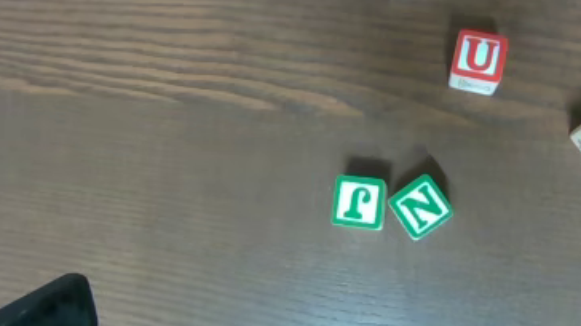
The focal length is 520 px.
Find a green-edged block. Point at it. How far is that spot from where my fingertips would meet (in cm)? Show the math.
Where the fingertips would meet: at (335, 306), depth ≈ 9.5 cm
Green-edged block: at (420, 206), depth ≈ 30.8 cm
Ahead = object depth − fingertip depth = 30.8 − 9.5 = 21.3 cm
Right of the fingertips ≈ 4.9 cm
Down from the fingertips ≈ 1.6 cm
Total distance = √(ahead² + right² + down²) = √(21.3² + 4.9² + 1.6²) = 21.9 cm
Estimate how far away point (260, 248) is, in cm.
34.7
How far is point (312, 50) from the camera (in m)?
0.371
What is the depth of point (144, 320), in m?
0.350
